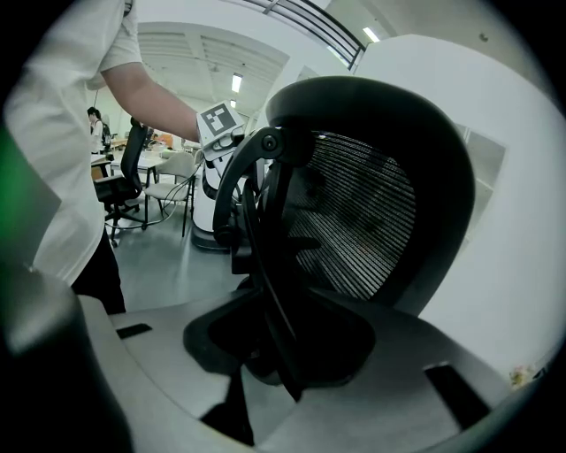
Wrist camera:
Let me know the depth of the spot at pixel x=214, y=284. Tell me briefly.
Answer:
The camera is 0.970 m from the spot at pixel x=214, y=284.
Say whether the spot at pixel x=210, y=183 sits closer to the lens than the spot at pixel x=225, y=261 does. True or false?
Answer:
true
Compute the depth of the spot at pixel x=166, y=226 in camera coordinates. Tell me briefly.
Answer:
Depth: 1.224 m.
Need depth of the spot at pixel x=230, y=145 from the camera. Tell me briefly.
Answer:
Close to 0.233 m.
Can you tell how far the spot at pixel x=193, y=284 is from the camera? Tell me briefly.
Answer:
Close to 0.887 m.
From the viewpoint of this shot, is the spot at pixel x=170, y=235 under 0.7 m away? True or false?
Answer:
false
